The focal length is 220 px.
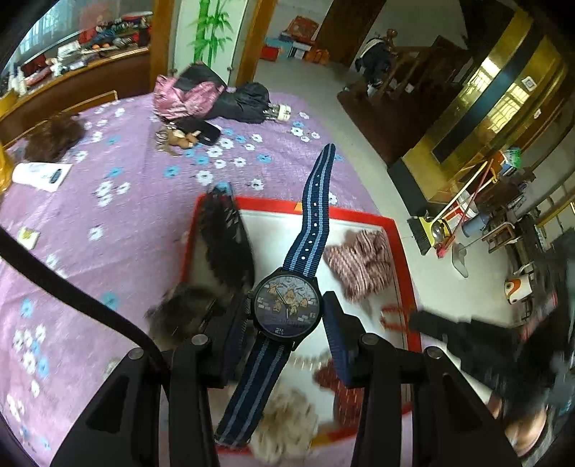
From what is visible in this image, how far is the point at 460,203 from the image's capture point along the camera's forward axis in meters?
1.46

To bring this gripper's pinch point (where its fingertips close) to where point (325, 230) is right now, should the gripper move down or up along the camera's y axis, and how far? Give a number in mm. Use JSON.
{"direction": "up", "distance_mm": 41}

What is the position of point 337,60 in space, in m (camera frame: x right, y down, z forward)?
(0.988, -3.436, 3.098)

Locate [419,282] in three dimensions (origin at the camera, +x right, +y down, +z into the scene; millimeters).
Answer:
(922, 288, 1301)

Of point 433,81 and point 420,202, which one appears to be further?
point 433,81

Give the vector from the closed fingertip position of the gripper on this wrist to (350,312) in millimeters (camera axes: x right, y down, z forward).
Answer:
(74, 48, 105)

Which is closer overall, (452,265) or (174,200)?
(174,200)

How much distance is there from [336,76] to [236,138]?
11.961ft

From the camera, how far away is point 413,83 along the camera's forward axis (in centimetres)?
192.8

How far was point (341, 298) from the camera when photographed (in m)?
0.24

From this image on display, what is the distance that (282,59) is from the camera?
8.524ft

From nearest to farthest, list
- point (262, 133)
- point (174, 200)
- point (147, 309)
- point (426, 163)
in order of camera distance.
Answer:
point (147, 309) → point (174, 200) → point (262, 133) → point (426, 163)

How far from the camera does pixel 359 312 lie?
0.24 m

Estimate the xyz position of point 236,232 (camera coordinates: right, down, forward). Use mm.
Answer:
(-48, -8, 213)

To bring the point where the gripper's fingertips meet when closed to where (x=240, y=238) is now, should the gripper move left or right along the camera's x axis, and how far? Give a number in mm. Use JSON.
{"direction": "left", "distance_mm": 43}

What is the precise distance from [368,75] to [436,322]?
2893mm

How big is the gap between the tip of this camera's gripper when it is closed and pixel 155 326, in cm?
10.0

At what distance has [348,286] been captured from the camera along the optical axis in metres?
0.23

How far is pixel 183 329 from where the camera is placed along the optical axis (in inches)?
5.45

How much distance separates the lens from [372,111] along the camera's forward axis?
6.748 ft

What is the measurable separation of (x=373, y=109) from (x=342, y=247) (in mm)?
2538

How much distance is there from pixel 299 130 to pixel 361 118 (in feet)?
7.05

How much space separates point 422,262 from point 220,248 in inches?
62.97

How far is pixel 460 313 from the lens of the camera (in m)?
1.30

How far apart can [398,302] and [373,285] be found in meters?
0.07

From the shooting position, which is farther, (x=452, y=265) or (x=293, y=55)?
(x=293, y=55)

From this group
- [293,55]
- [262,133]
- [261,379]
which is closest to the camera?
[261,379]
